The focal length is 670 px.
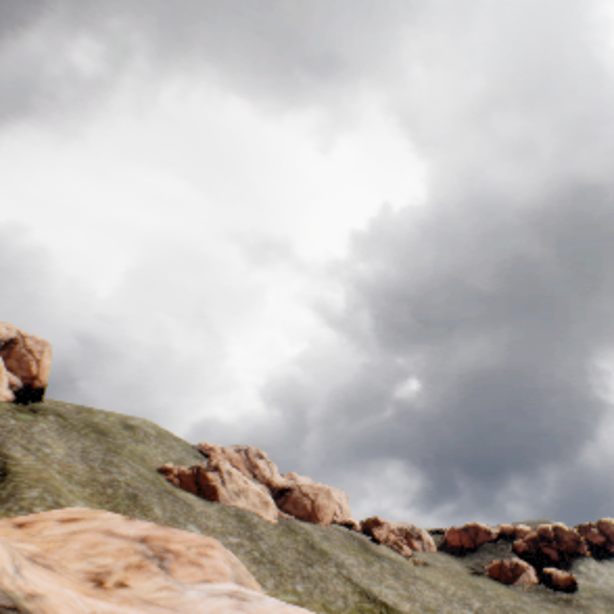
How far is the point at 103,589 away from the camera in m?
20.5

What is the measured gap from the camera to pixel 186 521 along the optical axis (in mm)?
79136

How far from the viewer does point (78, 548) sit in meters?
23.7

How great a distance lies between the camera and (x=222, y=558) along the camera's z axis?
80.9 feet

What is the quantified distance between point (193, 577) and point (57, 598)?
18.8 ft

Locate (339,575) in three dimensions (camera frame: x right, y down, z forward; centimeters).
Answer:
(419, 3126, 7450)

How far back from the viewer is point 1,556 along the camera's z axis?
17.2m

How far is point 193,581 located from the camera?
73.9 feet

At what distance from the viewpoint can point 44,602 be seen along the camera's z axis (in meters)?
17.0

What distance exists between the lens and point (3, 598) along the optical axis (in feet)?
51.1

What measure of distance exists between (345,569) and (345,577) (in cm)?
307

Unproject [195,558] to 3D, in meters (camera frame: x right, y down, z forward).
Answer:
(-3.78, 9.19, 24.03)

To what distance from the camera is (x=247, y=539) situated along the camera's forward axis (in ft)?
260

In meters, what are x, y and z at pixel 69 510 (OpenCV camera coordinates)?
(-9.73, 8.90, 29.40)
